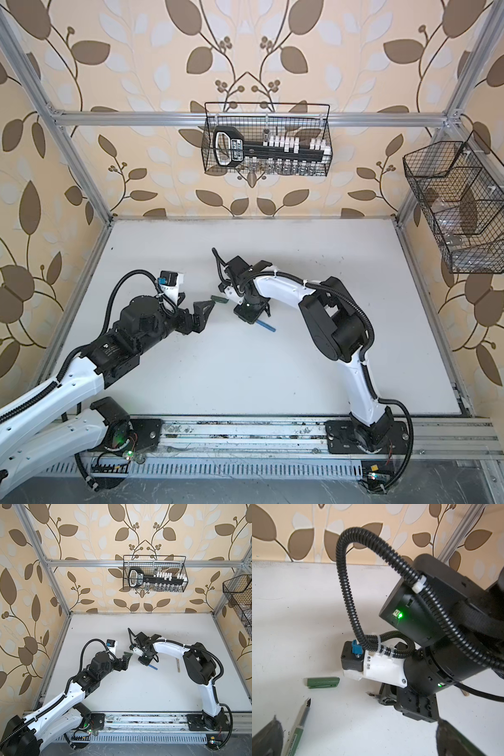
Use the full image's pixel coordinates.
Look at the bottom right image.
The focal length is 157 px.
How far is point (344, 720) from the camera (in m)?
0.265
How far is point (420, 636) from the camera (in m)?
0.152
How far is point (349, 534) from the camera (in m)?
0.116
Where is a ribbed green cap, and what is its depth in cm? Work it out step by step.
Location: (322, 682)
Edges: (304, 683), (339, 681)
Apparent size = √((339 − 304)² + (683 − 681)²) = 35 px
True size ≈ 6.0 cm
Depth = focal length × true size ÷ apparent size = 157 × 6.0 ÷ 35 = 26.9 cm
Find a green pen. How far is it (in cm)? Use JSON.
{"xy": [296, 733], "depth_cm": 22.9}
